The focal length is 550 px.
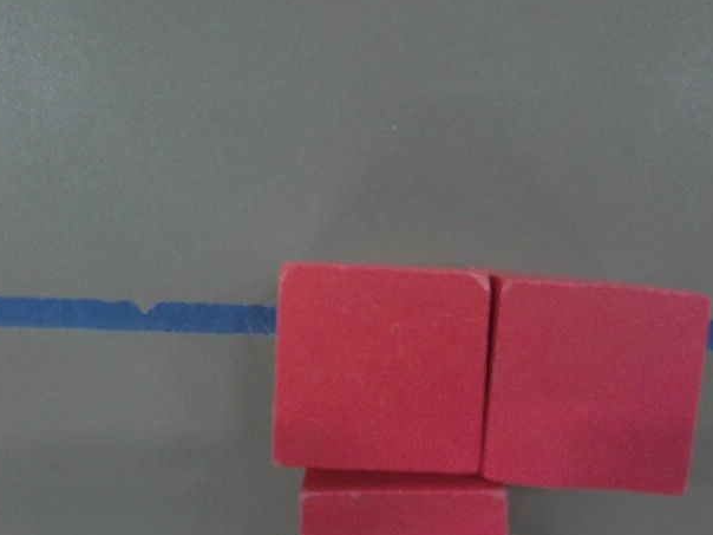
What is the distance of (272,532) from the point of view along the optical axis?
18.3cm

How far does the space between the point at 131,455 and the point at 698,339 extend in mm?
171

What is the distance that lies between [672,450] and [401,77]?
0.132 metres

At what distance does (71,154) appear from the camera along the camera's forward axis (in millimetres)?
178

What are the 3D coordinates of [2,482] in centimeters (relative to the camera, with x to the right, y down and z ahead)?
(-11.7, 7.1, 18.1)

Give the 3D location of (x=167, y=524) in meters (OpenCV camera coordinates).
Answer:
(-0.063, 0.086, 0.182)

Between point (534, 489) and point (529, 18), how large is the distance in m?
0.156

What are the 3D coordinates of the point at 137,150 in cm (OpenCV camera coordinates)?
(-7.1, -3.8, 17.8)

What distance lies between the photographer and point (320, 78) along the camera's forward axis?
0.179 metres

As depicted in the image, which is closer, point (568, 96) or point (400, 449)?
point (400, 449)

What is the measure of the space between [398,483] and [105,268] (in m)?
0.115

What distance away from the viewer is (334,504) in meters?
0.131

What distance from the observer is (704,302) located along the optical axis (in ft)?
0.435

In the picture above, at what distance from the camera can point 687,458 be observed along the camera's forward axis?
13.3 cm

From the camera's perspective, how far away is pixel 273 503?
183 mm

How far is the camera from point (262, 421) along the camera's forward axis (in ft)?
0.596

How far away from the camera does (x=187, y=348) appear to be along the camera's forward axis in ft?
0.592

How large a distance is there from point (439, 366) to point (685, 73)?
133 millimetres

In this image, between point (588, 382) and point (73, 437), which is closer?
point (588, 382)

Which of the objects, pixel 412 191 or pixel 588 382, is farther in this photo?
pixel 412 191

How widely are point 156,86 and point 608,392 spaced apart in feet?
0.527
